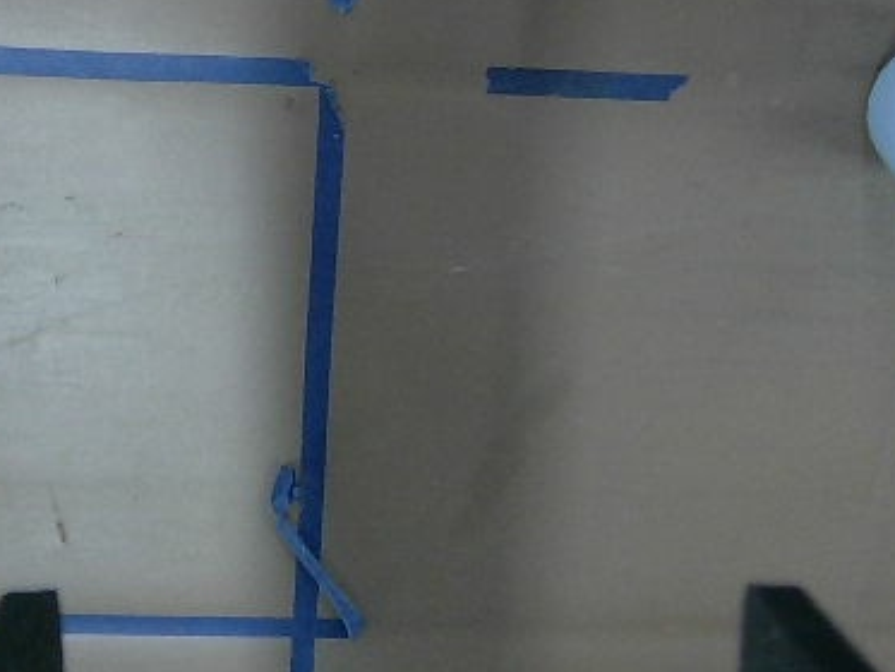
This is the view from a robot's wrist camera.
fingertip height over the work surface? ~261 mm
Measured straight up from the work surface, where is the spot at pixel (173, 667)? ~0 mm
